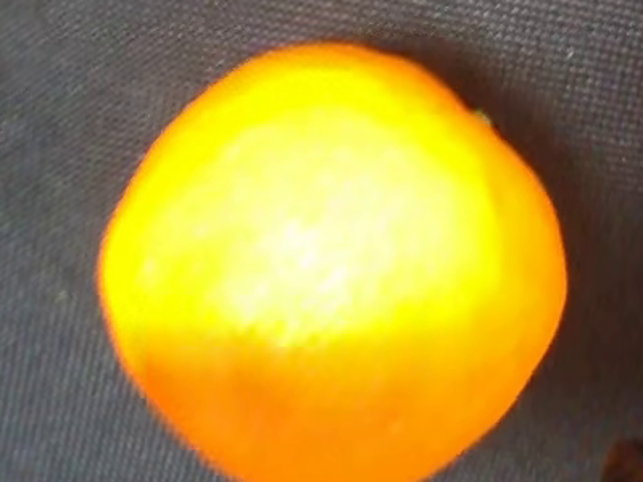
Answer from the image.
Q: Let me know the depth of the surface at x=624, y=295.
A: 0.214 meters
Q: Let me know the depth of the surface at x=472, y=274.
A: 0.148 meters
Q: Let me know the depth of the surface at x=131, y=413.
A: 0.210 meters
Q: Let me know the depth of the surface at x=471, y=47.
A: 0.202 meters
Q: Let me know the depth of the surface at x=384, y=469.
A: 0.153 meters
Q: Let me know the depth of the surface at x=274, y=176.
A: 0.148 meters
